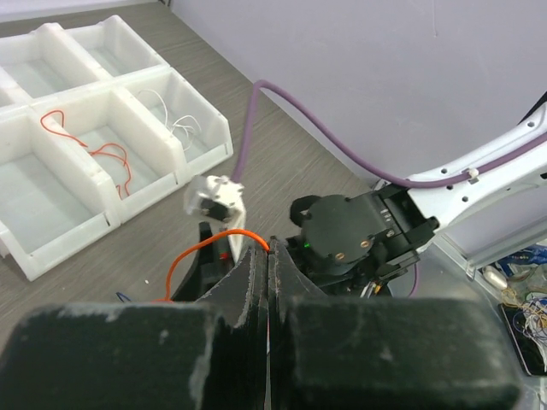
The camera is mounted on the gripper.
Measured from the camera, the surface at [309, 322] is 3.9 centimetres away.
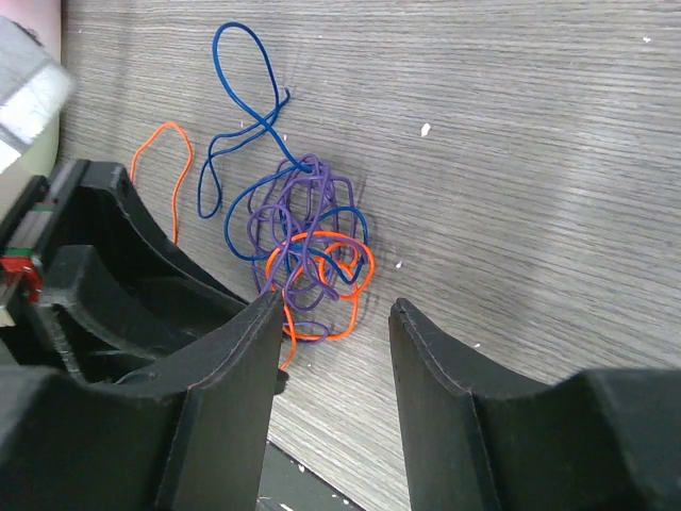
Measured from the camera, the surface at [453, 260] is 18.0 centimetres away.
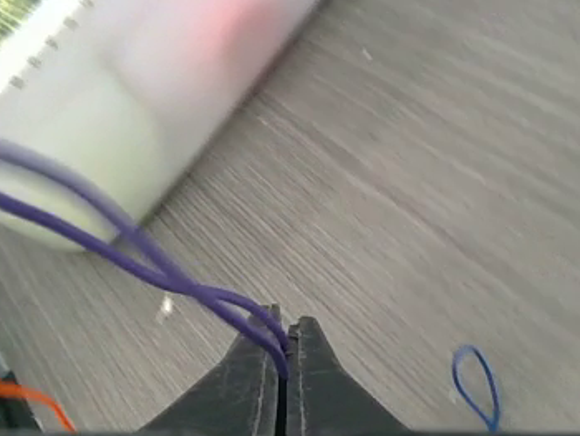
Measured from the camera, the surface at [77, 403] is 35.7 centimetres away.
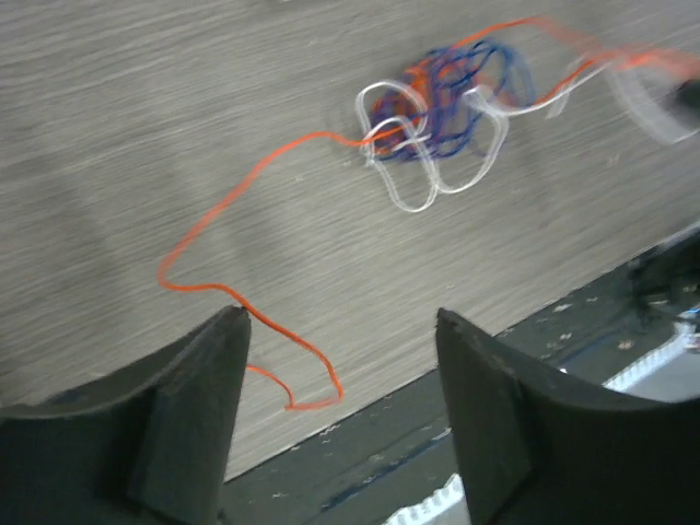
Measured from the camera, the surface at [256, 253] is 27.6 centimetres away.
